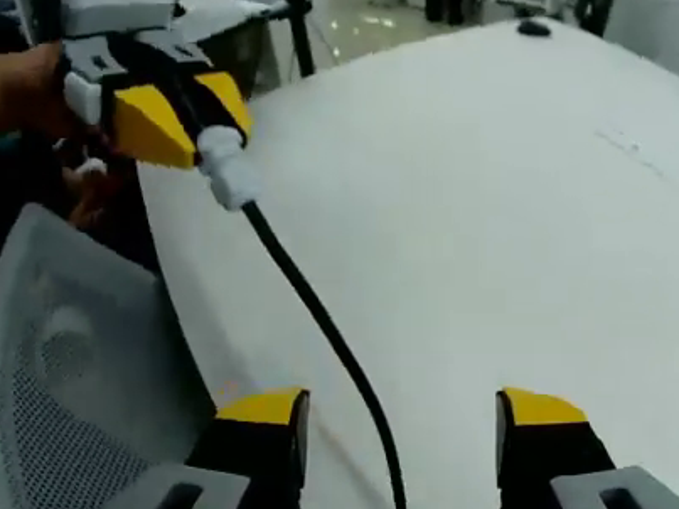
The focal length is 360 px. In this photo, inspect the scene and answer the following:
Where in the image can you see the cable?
(339, 342)

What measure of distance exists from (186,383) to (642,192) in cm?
53.8

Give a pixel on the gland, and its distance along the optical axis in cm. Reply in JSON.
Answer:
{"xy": [224, 164], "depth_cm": 13.3}

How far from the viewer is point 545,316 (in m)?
0.26

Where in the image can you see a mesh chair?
(69,356)

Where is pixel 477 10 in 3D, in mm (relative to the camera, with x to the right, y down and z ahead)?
(1395, -2569, 2913)

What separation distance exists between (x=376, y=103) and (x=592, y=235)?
1.163 feet

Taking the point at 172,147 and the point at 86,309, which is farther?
the point at 86,309

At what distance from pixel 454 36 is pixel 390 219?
631 millimetres

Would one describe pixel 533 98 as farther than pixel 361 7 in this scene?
No

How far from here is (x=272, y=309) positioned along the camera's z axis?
0.30m

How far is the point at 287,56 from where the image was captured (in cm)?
204.4

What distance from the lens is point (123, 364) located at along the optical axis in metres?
0.24

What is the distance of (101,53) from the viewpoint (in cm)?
13.8

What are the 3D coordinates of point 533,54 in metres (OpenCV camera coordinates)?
(0.409, -0.428, 0.595)

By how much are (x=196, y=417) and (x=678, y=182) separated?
62.3 cm

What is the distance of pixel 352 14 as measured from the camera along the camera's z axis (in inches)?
139.25

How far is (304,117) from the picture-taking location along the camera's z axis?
1.632 feet

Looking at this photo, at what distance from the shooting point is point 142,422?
0.22m

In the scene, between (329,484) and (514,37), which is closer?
(329,484)
